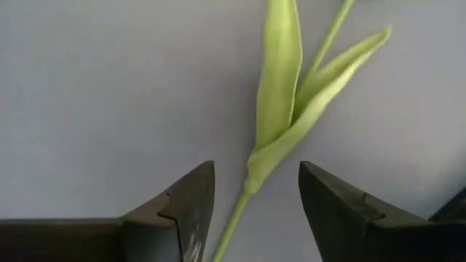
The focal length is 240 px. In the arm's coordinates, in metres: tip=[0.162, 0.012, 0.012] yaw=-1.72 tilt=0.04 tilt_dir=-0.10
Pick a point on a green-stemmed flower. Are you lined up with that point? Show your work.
Green-stemmed flower: pixel (280, 124)
Going straight down, the gripper lands at: (255, 155)
Error right in the picture ≈ 0.012 m
Error up in the picture ≈ 0.018 m
Picture right, in the arm's axes = (cos(yaw), sin(yaw)) = (cos(-1.72), sin(-1.72)) = (-0.149, -0.989)
Picture up, in the arm's axes = (-sin(yaw), cos(yaw)) = (0.989, -0.149)
Move = error right · picture right + error up · picture up = 0.012 · (-0.149, -0.989) + 0.018 · (0.989, -0.149) = (0.016, -0.015) m
Target = tip + move = (0.162, 0.012) + (0.016, -0.015) = (0.178, -0.003) m
Length of the move = √(0.016² + (-0.015)²) = 0.022 m
Lined up (within 0.02 m)? 0.022 ≥ 0.02, so no
